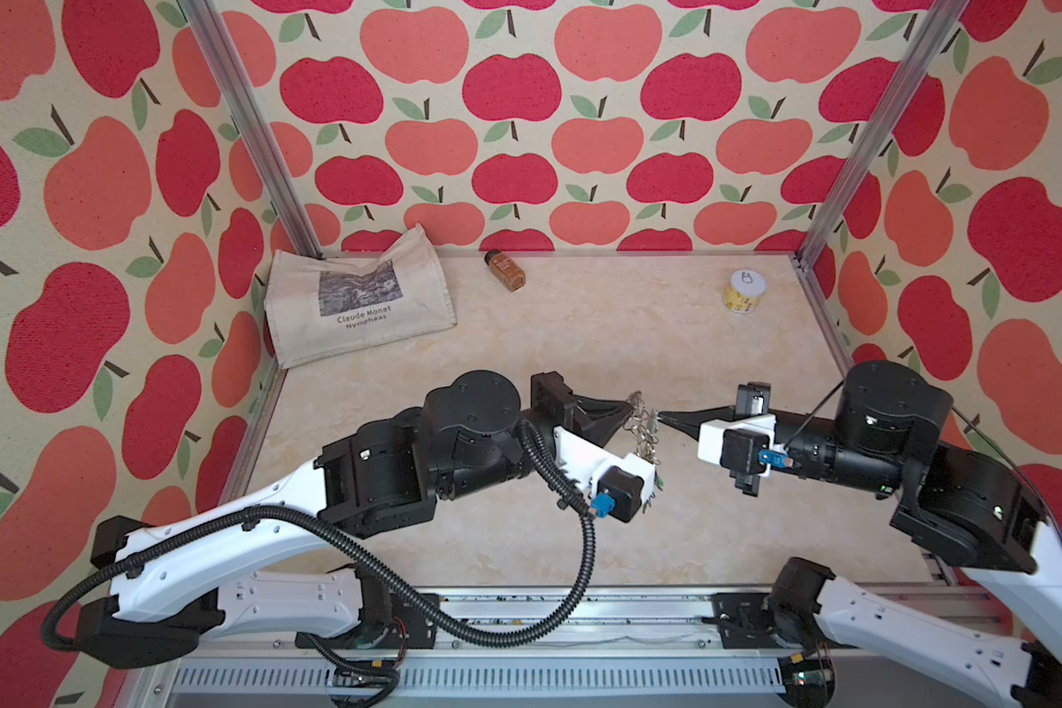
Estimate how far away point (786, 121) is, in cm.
103.1
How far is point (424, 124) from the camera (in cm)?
104.0
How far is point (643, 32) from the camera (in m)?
0.909
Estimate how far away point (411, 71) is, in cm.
95.7
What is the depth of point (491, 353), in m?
1.073
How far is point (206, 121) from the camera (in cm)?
89.3
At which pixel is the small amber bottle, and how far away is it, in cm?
(505, 269), 116.1 cm
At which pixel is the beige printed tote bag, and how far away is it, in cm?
(318, 309), 103.3 cm
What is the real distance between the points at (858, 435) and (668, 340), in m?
0.677
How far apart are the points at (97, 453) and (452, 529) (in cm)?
50.0
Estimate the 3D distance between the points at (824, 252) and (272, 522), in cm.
124.3
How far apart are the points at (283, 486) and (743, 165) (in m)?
1.048
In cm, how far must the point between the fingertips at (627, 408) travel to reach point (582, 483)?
13.0
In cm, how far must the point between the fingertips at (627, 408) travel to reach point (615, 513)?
14.4
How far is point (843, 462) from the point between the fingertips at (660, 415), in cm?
16.5
